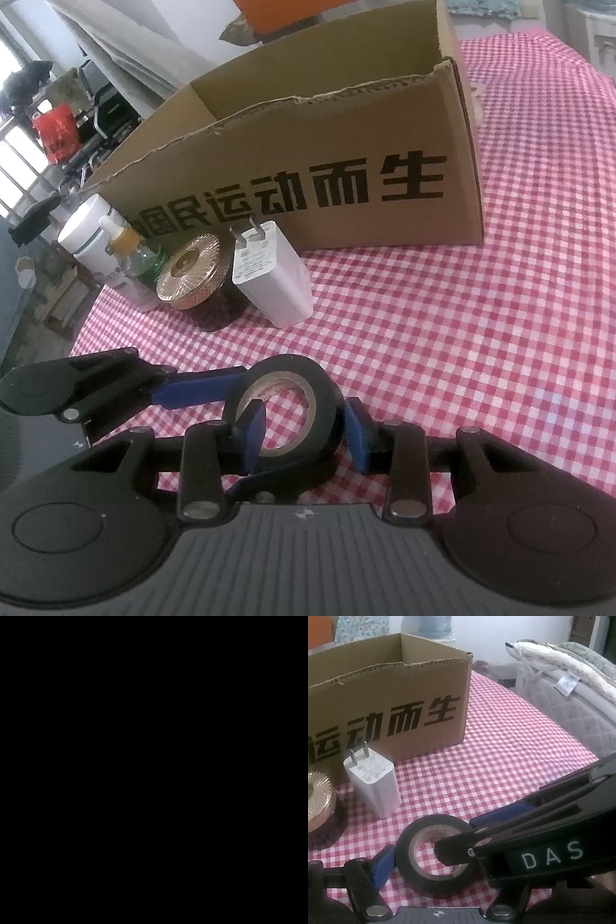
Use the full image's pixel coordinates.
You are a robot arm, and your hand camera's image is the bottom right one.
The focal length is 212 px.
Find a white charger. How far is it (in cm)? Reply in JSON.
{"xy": [373, 780], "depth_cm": 14.8}
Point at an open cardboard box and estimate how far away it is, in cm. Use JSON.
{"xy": [340, 707], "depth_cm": 14.5}
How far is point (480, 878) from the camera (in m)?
0.148
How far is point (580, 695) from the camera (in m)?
0.419
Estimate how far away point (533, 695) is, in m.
0.568
